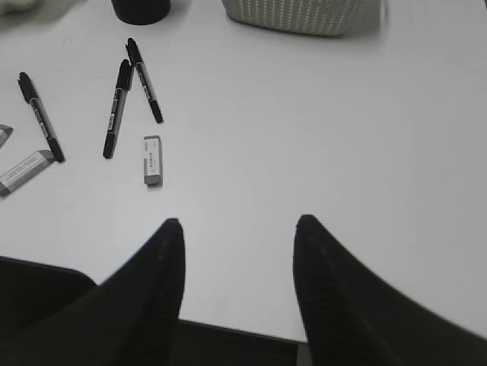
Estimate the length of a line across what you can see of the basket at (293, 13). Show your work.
Physical span ≈ 15.3 cm
Opposite edges: (230, 18), (353, 18)
Span in the image = 353 − 230 = 123 px
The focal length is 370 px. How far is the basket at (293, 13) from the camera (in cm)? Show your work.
Depth = focal length × physical span ÷ span in the image = 370 × 15.3 ÷ 123 = 46.0 cm
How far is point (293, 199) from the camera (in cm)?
35.7
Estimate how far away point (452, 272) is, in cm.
32.4
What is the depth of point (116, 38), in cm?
46.7
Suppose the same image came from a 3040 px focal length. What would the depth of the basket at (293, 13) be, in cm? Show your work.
Depth = focal length × physical span ÷ span in the image = 3040 × 15.3 ÷ 123 = 378.1 cm
